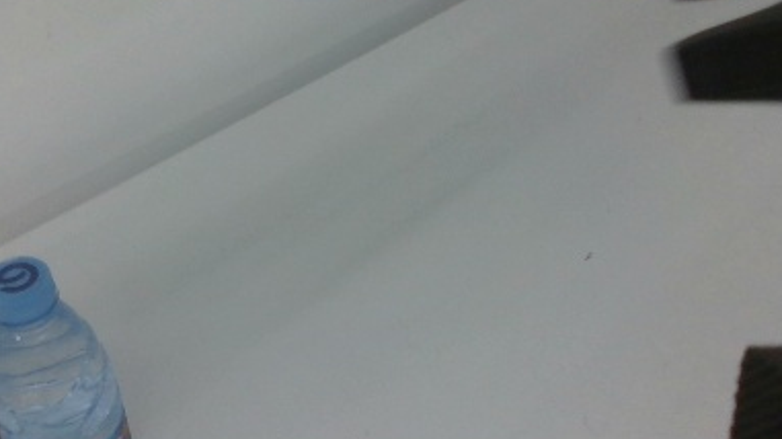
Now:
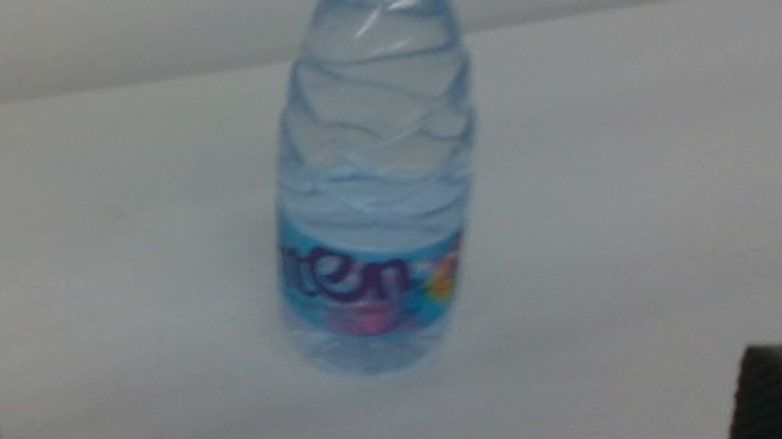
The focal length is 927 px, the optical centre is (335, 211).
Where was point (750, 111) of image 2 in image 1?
[327, 205]
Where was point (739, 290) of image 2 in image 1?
[323, 365]
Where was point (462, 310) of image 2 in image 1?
out of view
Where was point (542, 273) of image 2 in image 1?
[198, 392]
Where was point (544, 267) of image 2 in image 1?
[199, 386]
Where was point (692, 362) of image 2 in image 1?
[296, 432]
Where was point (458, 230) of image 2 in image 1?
[119, 424]
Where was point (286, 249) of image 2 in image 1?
out of view
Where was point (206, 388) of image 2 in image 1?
out of view
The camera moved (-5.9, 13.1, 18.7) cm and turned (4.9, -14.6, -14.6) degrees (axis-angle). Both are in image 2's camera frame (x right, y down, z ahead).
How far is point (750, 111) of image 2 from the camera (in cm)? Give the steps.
In image 1: (327, 205)
Lens distortion: small
With the camera's turn undone = (327, 205) rotated by (-4.9, 14.6, 14.6) degrees = (557, 314)
Shift in y = 314 − 111 = 203 px
Pixels from centre = 314 − 211 = 103 px
Depth = (focal length × move down − pixels from centre × move ahead) ÷ shift = (927 × 13.1 − 103 × 18.7) ÷ 203 = (12143.7 − 1926.1) ÷ 203 = 10217.6 ÷ 203 = 50.3 cm
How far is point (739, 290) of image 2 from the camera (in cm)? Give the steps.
In image 1: (323, 365)
Lens distortion: small
With the camera's turn undone = (323, 365) rotated by (-4.9, 14.6, 14.6) degrees = (512, 475)
Shift in x = 512 − 739 = -227 px
Pixels from centre = 512 − 335 = 177 px
Depth = (focal length × move right − pixels from centre × move ahead) ÷ shift = (927 × (-5.9) − 177 × 18.7) ÷ (-227) = (-5469.3 − 3309.9) ÷ (-227) = -8779.2 ÷ (-227) = 38.7 cm
